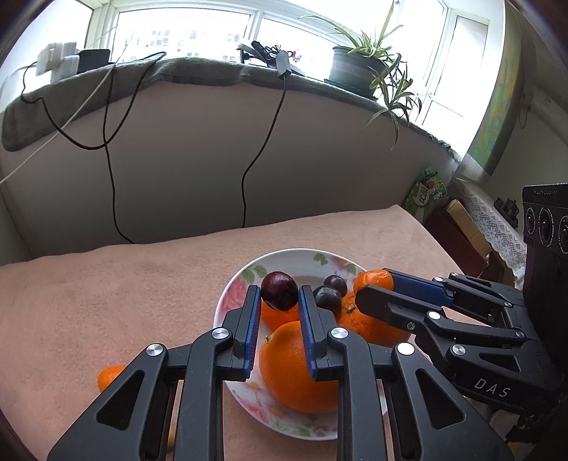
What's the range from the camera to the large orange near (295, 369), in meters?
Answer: Approximately 0.108 m.
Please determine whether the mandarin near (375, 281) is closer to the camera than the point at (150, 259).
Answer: Yep.
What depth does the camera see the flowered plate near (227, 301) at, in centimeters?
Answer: Approximately 16.4 cm.
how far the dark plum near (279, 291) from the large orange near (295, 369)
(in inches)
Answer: Approximately 1.9 in.
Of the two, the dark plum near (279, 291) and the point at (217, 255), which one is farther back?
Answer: The point at (217, 255).
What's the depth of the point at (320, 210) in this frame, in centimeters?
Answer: Approximately 56.0 cm.
